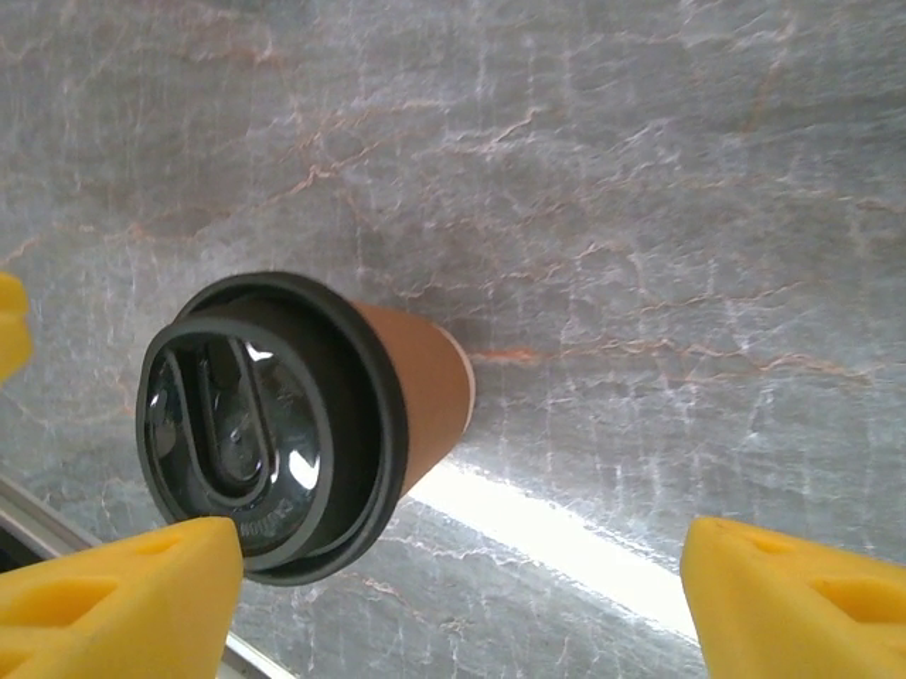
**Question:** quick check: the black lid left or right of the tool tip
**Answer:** left

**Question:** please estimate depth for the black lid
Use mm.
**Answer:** 140

